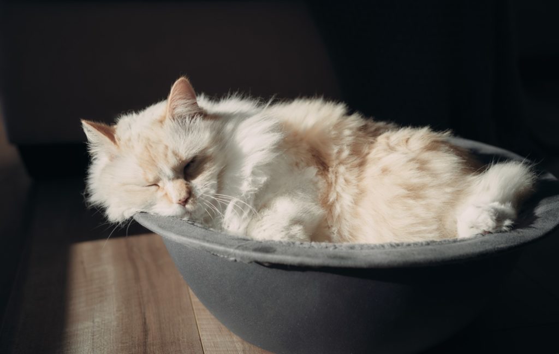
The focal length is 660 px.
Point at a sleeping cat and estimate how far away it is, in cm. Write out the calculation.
Position in the image: (297, 171)
Endpoints: (92, 151), (525, 195)
Size in the image = √((525 − 92)² + (195 − 151)²) = 435 px
Actual size ≈ 39.0 cm
Distance from the camera = focal length × actual size / size in the image = 660 × 39.0 / 435 = 59.2 cm
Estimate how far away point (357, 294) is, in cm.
51.8
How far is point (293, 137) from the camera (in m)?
0.62
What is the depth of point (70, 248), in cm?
82.6
